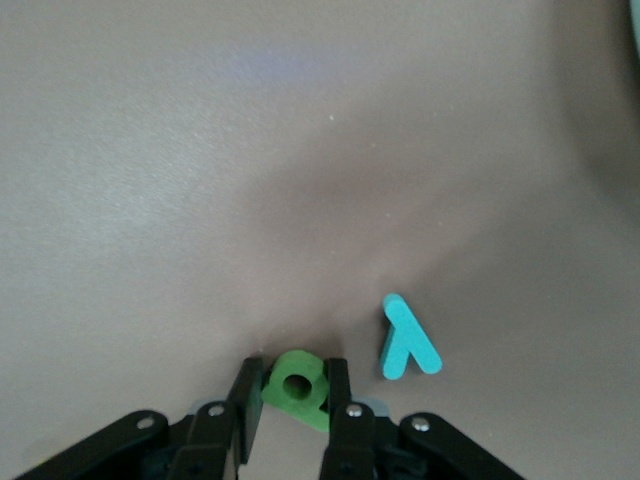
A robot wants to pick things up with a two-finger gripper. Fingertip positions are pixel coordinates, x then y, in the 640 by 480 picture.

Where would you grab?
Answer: [[334, 346], [479, 333]]

